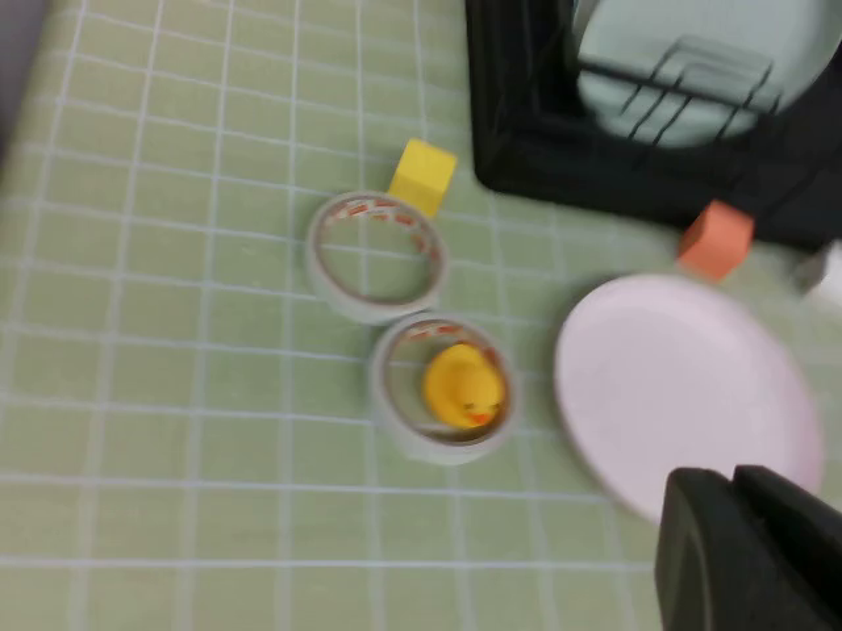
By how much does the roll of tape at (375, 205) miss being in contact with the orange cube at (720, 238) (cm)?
18.7
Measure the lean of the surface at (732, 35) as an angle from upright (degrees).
8
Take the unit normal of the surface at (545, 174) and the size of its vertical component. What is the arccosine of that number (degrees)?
78
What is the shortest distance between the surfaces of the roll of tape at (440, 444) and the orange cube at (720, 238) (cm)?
18.4
